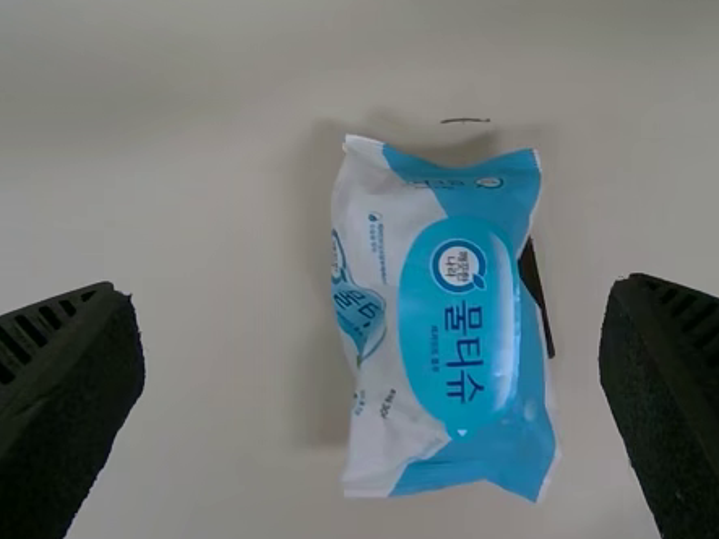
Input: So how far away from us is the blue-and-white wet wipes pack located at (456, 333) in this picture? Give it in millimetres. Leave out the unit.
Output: 224
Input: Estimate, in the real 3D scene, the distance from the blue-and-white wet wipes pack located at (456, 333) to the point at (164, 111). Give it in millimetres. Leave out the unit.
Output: 158
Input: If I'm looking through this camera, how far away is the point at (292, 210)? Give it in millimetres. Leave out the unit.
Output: 280
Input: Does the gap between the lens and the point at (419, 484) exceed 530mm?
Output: no
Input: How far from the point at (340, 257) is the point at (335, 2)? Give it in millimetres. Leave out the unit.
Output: 120
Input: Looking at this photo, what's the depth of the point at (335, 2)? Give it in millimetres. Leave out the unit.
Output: 281
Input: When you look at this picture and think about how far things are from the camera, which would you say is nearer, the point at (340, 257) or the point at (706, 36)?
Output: point at (340, 257)
